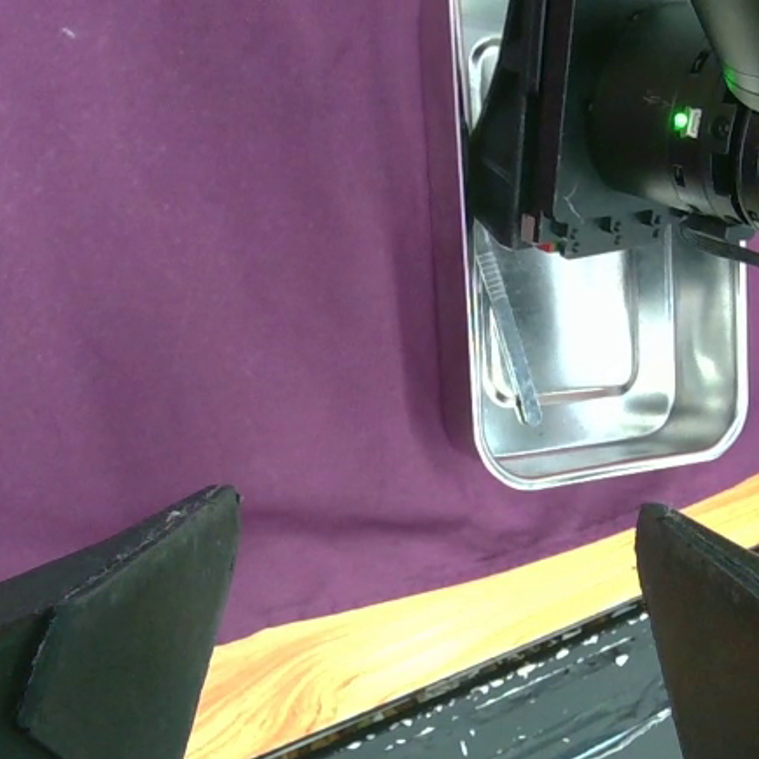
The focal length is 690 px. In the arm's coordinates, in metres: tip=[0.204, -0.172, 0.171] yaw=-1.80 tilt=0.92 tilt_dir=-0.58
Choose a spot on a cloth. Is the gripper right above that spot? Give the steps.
Cloth: pixel (165, 243)
Where the gripper would land: (285, 457)
Gap right in the picture ≈ -0.049 m
Gap up in the picture ≈ 0.084 m
Picture right, in the arm's axes = (cos(yaw), sin(yaw)) = (cos(-1.80), sin(-1.80)) = (-0.227, -0.974)
Picture up, in the arm's axes = (-sin(yaw), cos(yaw)) = (0.974, -0.227)
Move = gap right × picture right + gap up × picture up = -0.049 × (-0.227, -0.974) + 0.084 × (0.974, -0.227) = (0.093, 0.029) m
Goal = tip + move = (0.204, -0.172) + (0.093, 0.029) = (0.297, -0.143) m
Distance to move = √(0.093² + 0.029²) = 0.097 m
Lined up (within 0.02 m)? 0.097 ≥ 0.02, so no
